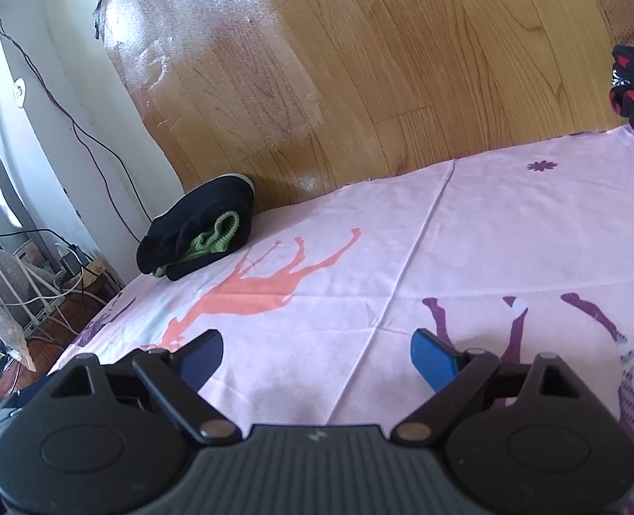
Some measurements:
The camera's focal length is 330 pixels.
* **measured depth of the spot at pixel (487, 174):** 265 millimeters
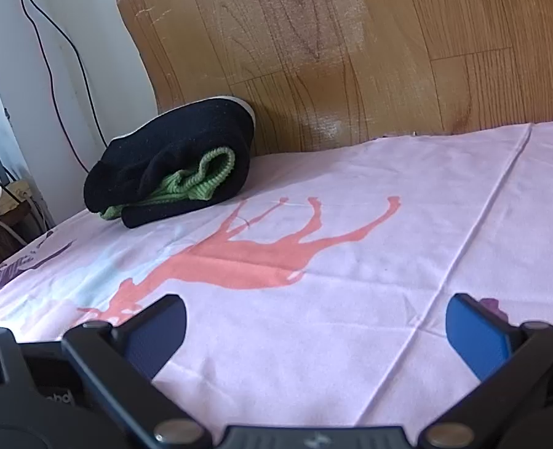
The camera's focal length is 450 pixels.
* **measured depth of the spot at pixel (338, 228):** 303 millimeters
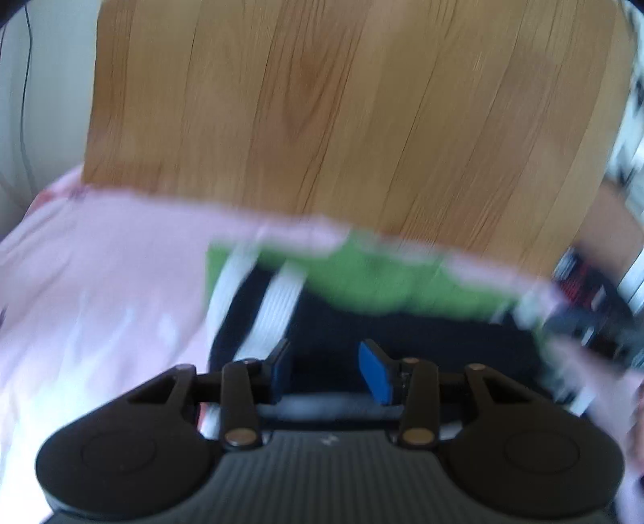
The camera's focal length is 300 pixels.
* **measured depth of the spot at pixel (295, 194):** 349 millimeters
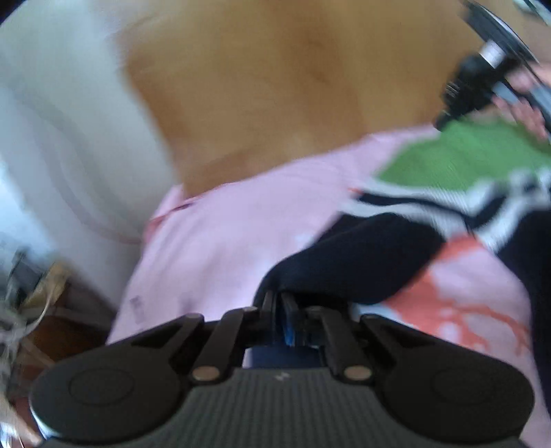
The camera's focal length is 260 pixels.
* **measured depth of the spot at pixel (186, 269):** 290 millimeters
